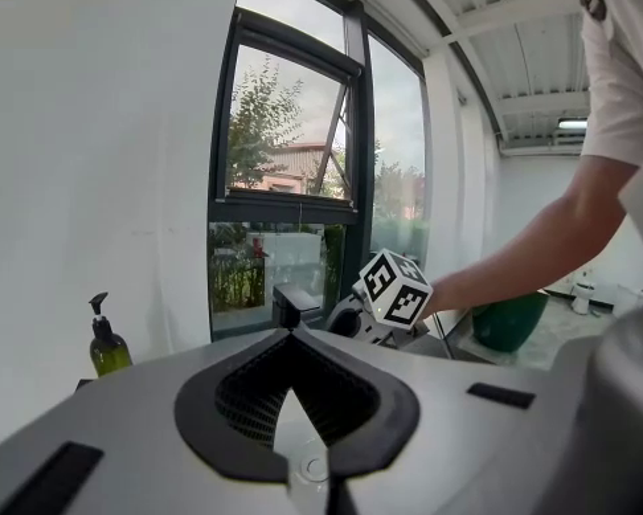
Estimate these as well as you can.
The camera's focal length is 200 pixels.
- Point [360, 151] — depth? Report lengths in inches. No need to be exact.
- It's about 37 in away.
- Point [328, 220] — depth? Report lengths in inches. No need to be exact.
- It's about 35 in away.
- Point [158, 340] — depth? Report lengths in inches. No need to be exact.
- It's about 13 in away.
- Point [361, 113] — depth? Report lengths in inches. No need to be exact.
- It's about 35 in away.
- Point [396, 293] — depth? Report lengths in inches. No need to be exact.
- It's about 9 in away.
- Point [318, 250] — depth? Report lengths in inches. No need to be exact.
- It's about 43 in away.
